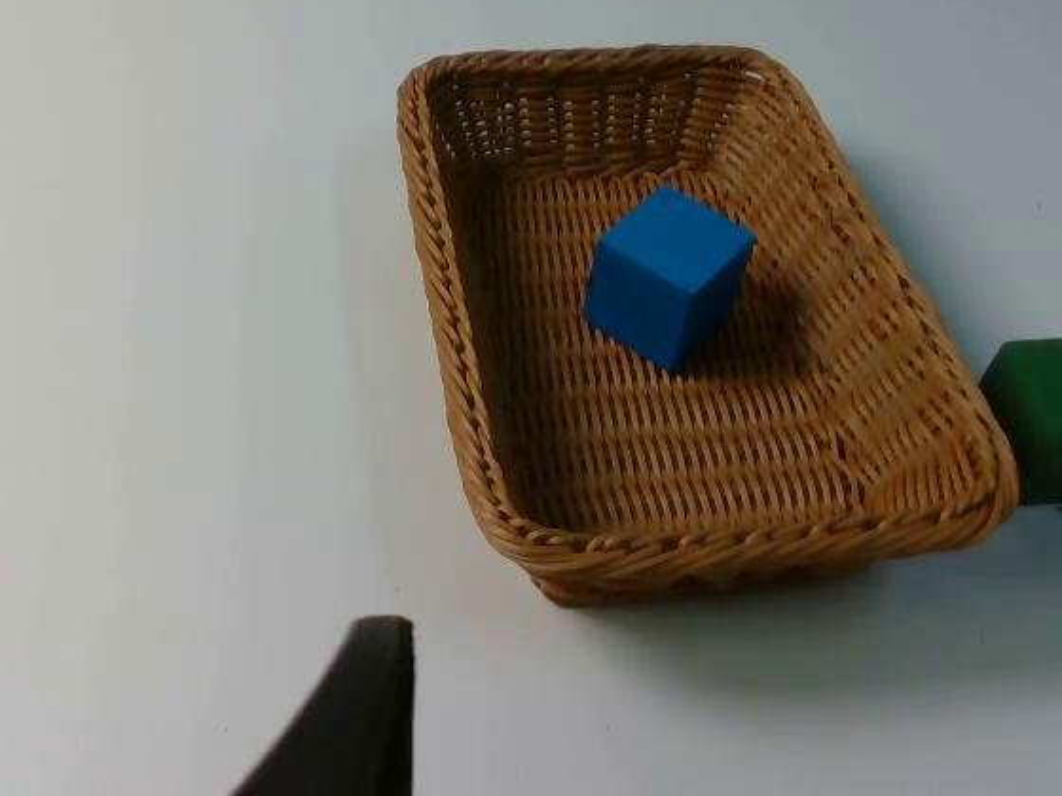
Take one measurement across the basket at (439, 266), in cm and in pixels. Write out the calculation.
True size ≈ 19.7 cm
Edges: (438, 352), (902, 265)
Apparent size = sqrt((902 - 438)^2 + (352 - 265)^2) = 472 px
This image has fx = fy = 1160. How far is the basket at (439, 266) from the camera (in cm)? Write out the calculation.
Depth = focal length * true size / apparent size = 1160 * 19.7 / 472 = 48.4 cm
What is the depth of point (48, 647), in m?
0.424
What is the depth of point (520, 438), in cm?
48.6
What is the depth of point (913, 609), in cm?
45.5
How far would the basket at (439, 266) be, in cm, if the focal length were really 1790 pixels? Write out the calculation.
Depth = focal length * true size / apparent size = 1790 * 19.7 / 472 = 74.7 cm
